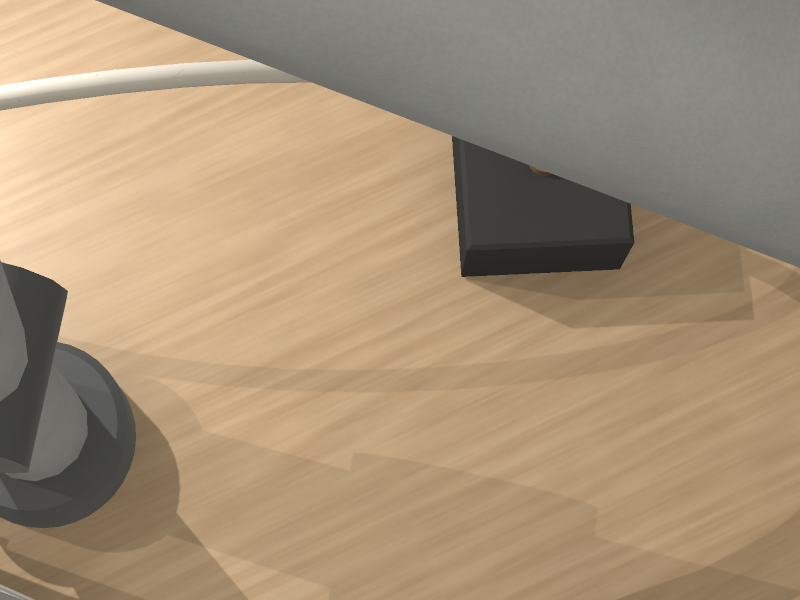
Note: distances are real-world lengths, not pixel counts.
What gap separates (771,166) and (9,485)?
538 mm

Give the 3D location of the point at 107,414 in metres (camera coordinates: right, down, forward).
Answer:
(-0.131, 0.051, 0.721)

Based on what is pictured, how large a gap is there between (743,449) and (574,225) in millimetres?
135

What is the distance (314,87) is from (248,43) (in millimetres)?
597

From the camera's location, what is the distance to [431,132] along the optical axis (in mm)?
796

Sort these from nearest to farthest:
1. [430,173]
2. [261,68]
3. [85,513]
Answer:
[261,68] < [85,513] < [430,173]

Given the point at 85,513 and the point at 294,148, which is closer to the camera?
the point at 85,513

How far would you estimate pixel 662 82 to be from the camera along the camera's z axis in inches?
8.67

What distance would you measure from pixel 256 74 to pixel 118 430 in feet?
0.650

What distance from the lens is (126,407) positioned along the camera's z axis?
730 mm

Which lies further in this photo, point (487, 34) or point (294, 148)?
point (294, 148)

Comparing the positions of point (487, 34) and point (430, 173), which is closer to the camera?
point (487, 34)

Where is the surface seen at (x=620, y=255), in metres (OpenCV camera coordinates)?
(0.104, -0.021, 0.754)

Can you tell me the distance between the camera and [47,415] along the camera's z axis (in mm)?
640

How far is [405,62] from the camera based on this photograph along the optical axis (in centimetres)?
21.0

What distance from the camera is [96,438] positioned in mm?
718

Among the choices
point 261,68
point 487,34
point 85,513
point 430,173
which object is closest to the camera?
point 487,34

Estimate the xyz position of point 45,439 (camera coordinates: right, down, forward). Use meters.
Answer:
(-0.145, 0.057, 0.657)

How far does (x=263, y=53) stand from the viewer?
21.2 centimetres

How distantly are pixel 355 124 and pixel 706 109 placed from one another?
0.578m

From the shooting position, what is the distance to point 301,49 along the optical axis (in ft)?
0.682

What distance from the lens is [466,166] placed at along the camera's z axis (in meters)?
0.741

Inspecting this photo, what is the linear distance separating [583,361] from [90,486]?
23.8 cm
